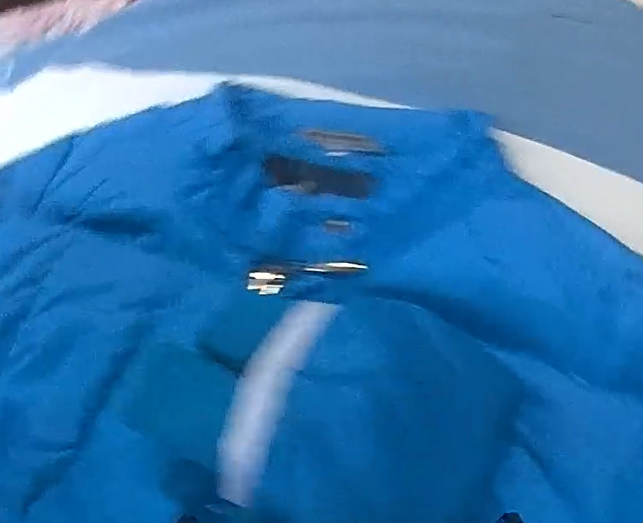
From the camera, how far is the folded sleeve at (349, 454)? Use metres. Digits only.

0.163

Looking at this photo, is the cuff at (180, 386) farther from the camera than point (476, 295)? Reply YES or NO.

NO

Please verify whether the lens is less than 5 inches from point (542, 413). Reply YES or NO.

NO

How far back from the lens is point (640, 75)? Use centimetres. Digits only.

34.0

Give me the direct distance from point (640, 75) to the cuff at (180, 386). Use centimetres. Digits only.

39.4

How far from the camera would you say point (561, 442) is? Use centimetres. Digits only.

16.6

